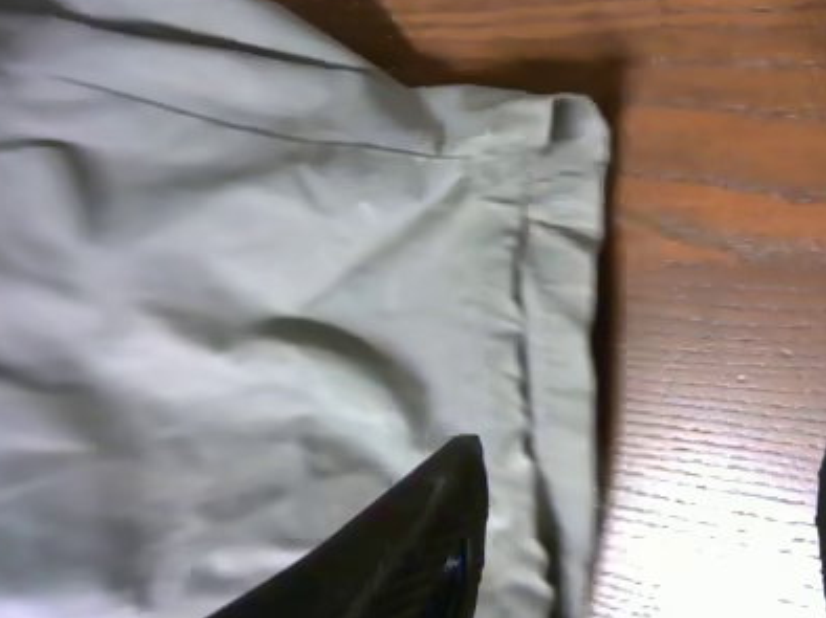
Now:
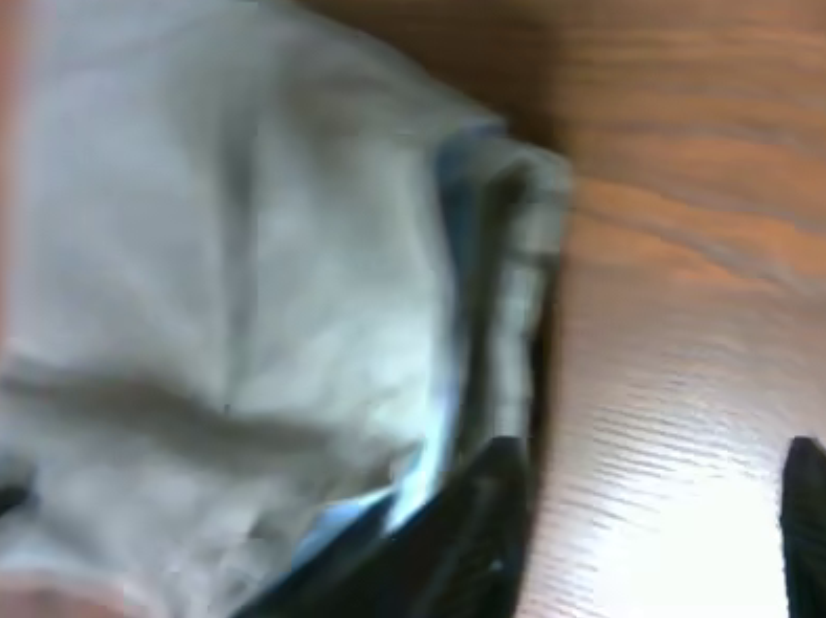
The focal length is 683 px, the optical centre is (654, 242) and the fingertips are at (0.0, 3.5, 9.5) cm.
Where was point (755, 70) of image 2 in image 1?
[694, 39]
